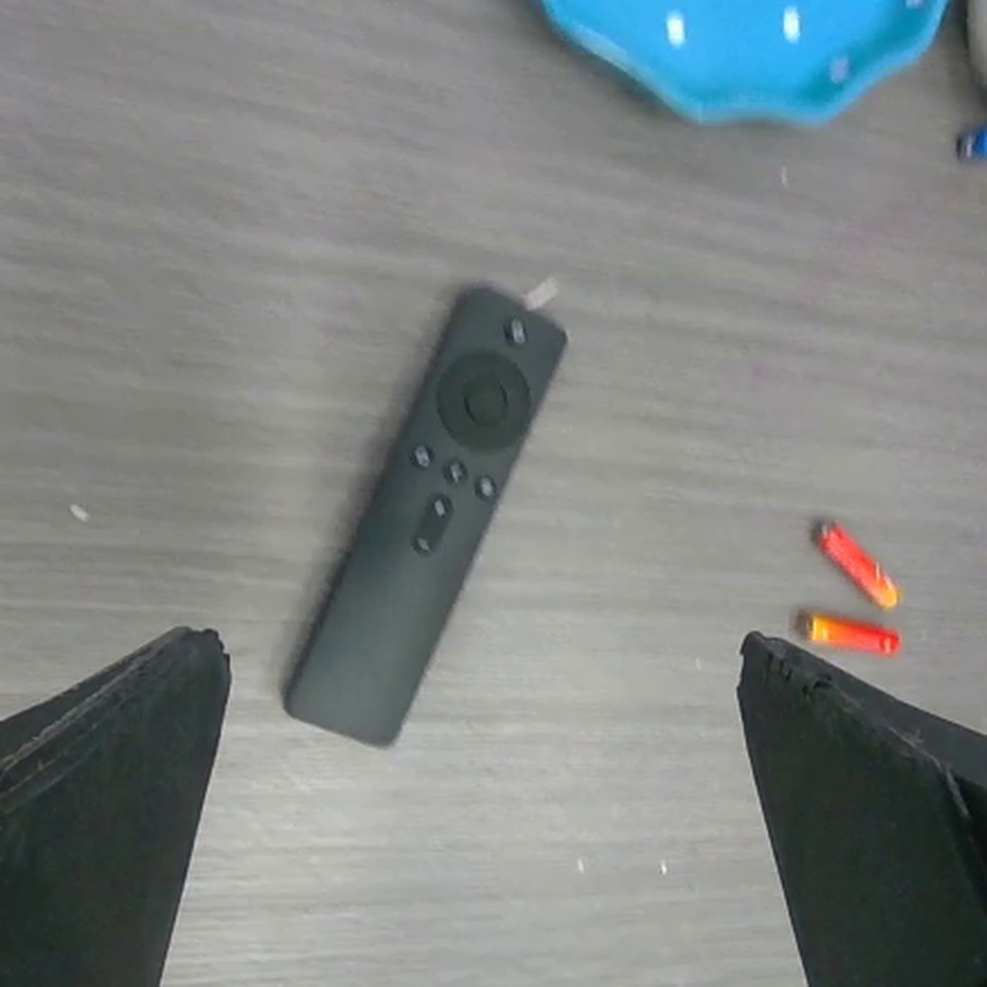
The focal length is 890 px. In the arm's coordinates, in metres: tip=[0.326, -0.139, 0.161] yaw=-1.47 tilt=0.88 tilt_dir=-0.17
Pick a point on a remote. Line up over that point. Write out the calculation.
Remote: pixel (393, 596)
Where the gripper would land: (351, 587)
Gap right in the image: about 0.013 m
Gap up in the image: about -0.003 m
Image right, in the arm's axes = (cos(yaw), sin(yaw)) = (cos(-1.47), sin(-1.47)) = (0.101, -0.995)
Image up, in the arm's axes = (-sin(yaw), cos(yaw)) = (0.995, 0.101)
Move = gap right * image right + gap up * image up = 0.013 * (0.101, -0.995) + (-0.003) * (0.995, 0.101) = (-0.002, -0.013) m
Target = tip + move = (0.326, -0.139) + (-0.002, -0.013) = (0.324, -0.152) m
Length of the move = sqrt((-0.002)^2 + (-0.013)^2) = 0.013 m
Already lined up (within 0.02 m)? 0.013 < 0.02, so yes
